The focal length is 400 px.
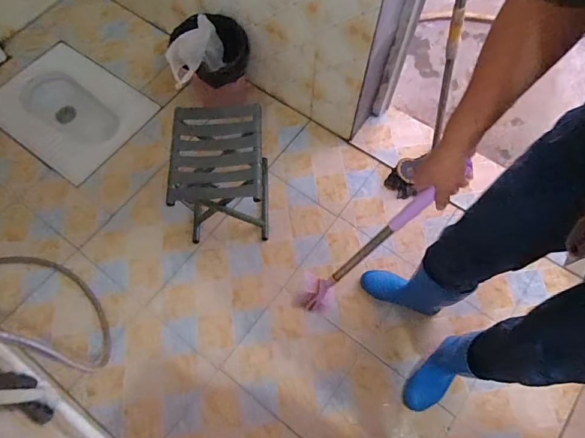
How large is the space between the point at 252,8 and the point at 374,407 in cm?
118.1

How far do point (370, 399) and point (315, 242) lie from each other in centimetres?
47.4

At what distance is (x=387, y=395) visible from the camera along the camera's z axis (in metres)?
1.086

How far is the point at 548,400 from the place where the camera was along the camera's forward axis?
1.048m

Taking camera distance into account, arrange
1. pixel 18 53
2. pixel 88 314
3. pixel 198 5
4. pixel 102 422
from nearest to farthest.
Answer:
1. pixel 102 422
2. pixel 88 314
3. pixel 198 5
4. pixel 18 53

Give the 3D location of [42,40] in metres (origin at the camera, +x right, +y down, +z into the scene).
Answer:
(-0.965, -0.691, 1.568)

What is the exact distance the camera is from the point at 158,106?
148.1 cm

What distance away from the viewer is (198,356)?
1.130 m

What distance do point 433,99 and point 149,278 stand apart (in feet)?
3.933

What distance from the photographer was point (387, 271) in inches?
47.56

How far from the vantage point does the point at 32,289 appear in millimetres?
1201

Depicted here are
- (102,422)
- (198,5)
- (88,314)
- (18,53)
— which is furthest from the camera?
(18,53)

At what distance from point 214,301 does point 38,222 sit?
639mm

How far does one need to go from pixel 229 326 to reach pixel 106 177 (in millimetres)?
644

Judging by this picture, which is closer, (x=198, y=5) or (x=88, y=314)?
(x=88, y=314)

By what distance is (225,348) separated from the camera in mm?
1145

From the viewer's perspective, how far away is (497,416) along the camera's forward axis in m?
1.058

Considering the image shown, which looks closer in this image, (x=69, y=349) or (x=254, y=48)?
(x=69, y=349)

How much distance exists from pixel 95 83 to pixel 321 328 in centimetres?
117.4

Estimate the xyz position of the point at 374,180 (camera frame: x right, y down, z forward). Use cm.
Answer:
(27.3, -13.0, 134.8)

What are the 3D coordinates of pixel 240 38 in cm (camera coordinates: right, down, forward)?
(-16.4, -57.6, 128.8)

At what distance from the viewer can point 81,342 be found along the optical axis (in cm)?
112.5
